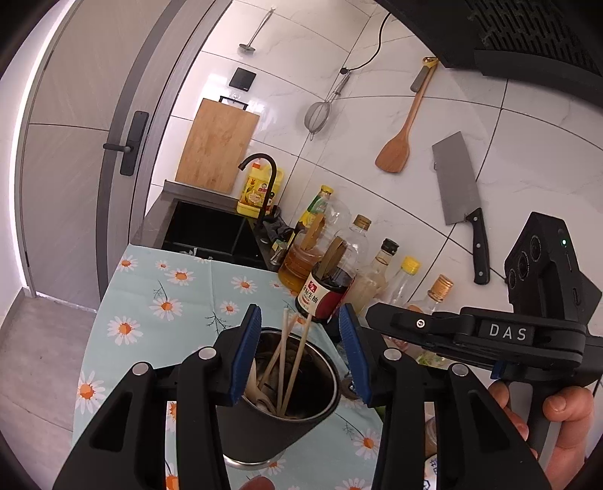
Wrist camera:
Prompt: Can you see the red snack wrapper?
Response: no

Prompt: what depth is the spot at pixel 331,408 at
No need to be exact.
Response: approx. 6 inches

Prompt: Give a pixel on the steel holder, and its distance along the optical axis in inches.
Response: 302,381, 8 inches

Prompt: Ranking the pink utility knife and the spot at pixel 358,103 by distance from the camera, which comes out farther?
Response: This image doesn't seem to have a pink utility knife in it.

